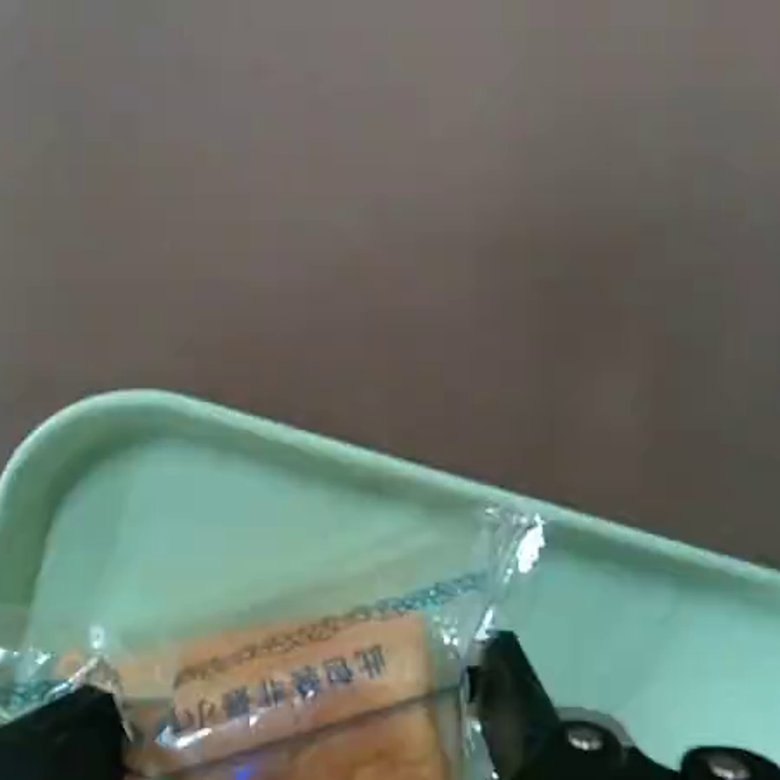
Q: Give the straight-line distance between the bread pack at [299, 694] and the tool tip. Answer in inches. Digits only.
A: 0.9
